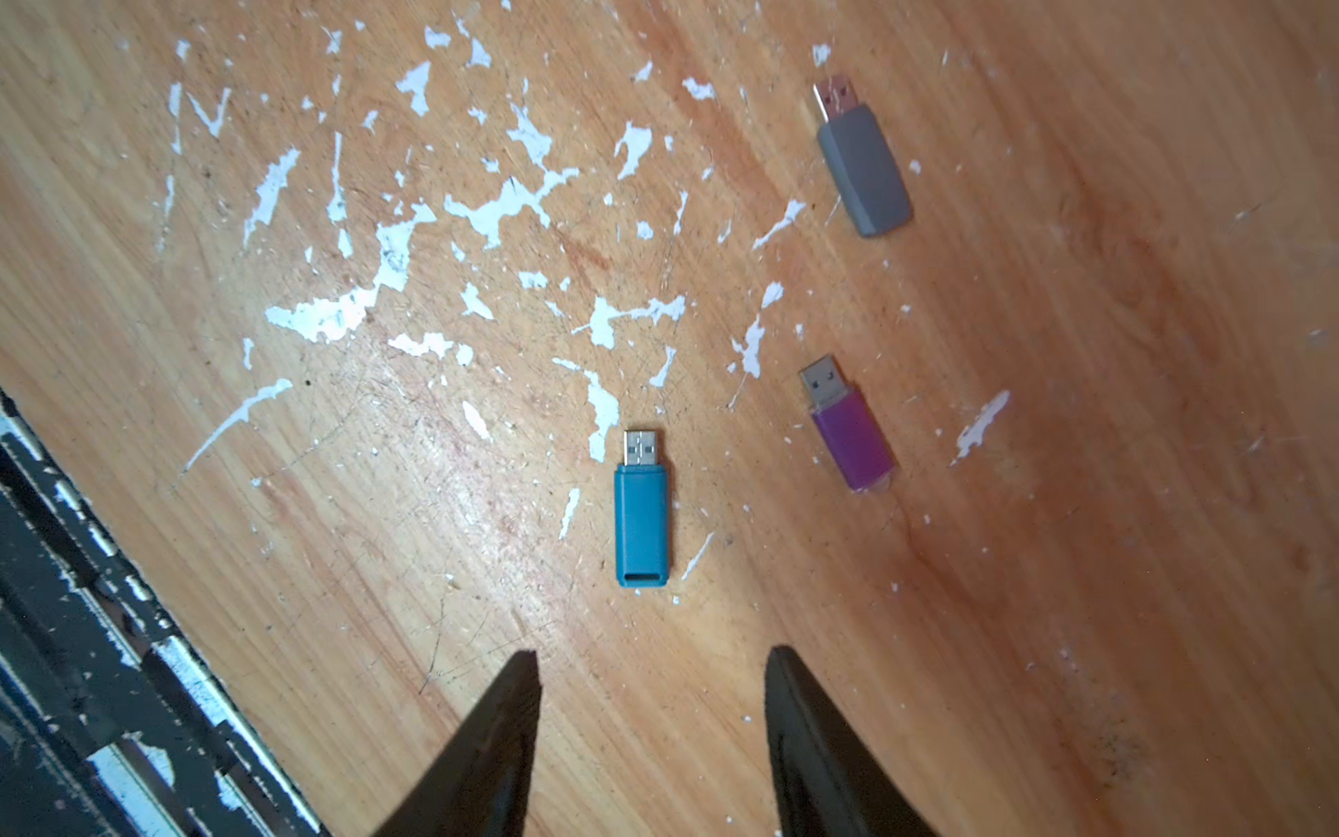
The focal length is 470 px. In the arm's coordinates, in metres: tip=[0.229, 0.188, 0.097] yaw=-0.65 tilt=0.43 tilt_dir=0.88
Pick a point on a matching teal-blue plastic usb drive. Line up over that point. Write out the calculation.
Matching teal-blue plastic usb drive: at (641, 522)
Where the gripper would land: (656, 548)
Error right in the image: about -0.005 m
Error up in the image: about 0.009 m
Image right, in the arm's axes = (cos(yaw), sin(yaw)) = (cos(-0.65), sin(-0.65)) = (0.796, -0.605)
Image up, in the arm's axes = (-sin(yaw), cos(yaw)) = (0.605, 0.796)
Move = error right * image right + error up * image up = -0.005 * (0.796, -0.605) + 0.009 * (0.605, 0.796) = (0.001, 0.010) m
Target = tip + move = (0.229, 0.188) + (0.001, 0.010) = (0.230, 0.198) m
Length of the move = sqrt(0.001^2 + 0.010^2) = 0.010 m
Lined up already (within 0.02 m)? 0.010 < 0.02, so yes
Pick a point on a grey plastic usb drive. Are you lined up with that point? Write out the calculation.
Grey plastic usb drive: at (861, 171)
Where the gripper would land: (656, 548)
Error right in the image: about 0.073 m
Error up in the image: about 0.128 m
Image right, in the arm's axes = (cos(yaw), sin(yaw)) = (cos(-0.65), sin(-0.65)) = (0.796, -0.605)
Image up, in the arm's axes = (-sin(yaw), cos(yaw)) = (0.605, 0.796)
Move = error right * image right + error up * image up = 0.073 * (0.796, -0.605) + 0.128 * (0.605, 0.796) = (0.136, 0.058) m
Target = tip + move = (0.229, 0.188) + (0.136, 0.058) = (0.365, 0.246) m
Length of the move = sqrt(0.136^2 + 0.058^2) = 0.148 m
Lined up (within 0.02 m)? 0.148 >= 0.02, so no
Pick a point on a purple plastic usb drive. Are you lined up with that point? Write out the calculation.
Purple plastic usb drive: at (852, 434)
Where the gripper would land: (656, 548)
Error right in the image: about 0.072 m
Error up in the image: about 0.039 m
Image right, in the arm's axes = (cos(yaw), sin(yaw)) = (cos(-0.65), sin(-0.65)) = (0.796, -0.605)
Image up, in the arm's axes = (-sin(yaw), cos(yaw)) = (0.605, 0.796)
Move = error right * image right + error up * image up = 0.072 * (0.796, -0.605) + 0.039 * (0.605, 0.796) = (0.081, -0.013) m
Target = tip + move = (0.229, 0.188) + (0.081, -0.013) = (0.310, 0.175) m
Length of the move = sqrt(0.081^2 + (-0.013)^2) = 0.082 m
Lined up (within 0.02 m)? 0.082 >= 0.02, so no
